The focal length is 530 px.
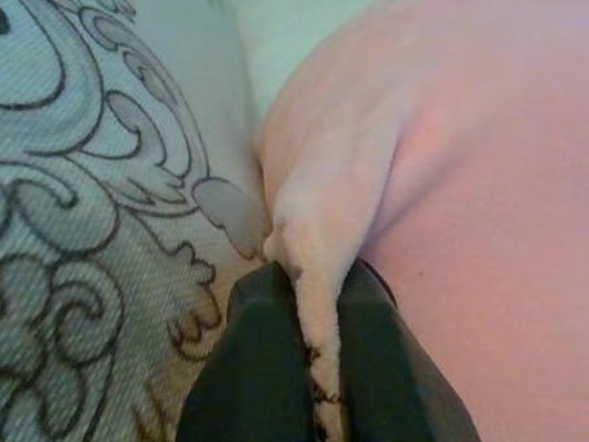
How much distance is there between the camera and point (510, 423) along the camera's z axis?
0.279 ft

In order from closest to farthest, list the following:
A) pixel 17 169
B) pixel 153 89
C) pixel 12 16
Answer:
1. pixel 17 169
2. pixel 12 16
3. pixel 153 89

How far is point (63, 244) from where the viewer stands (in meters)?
0.09

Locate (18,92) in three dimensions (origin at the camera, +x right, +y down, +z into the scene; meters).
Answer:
(-0.056, -0.026, 0.105)

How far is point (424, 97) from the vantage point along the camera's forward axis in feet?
0.38

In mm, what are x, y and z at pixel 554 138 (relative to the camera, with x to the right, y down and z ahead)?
(54, -17, 113)

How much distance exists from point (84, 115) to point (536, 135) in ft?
0.33

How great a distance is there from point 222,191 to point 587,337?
99 mm

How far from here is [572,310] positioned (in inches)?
3.69

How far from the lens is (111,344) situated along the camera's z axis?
0.09m

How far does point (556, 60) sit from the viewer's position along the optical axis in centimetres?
12.4

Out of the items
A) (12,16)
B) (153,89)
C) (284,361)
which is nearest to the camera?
(284,361)

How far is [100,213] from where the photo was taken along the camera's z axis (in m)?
0.10

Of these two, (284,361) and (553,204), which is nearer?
(284,361)

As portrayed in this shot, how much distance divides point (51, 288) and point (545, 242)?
0.09 meters

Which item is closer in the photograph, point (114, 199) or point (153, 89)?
point (114, 199)

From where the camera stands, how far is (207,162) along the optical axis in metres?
0.16

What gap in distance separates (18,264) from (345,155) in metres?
0.06

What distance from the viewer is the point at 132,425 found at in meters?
0.09

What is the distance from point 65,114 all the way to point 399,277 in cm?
7.9

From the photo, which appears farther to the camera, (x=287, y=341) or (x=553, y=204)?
(x=553, y=204)

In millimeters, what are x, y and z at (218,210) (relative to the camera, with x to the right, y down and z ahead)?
(-21, -3, 143)

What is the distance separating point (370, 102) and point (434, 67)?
0.072 feet
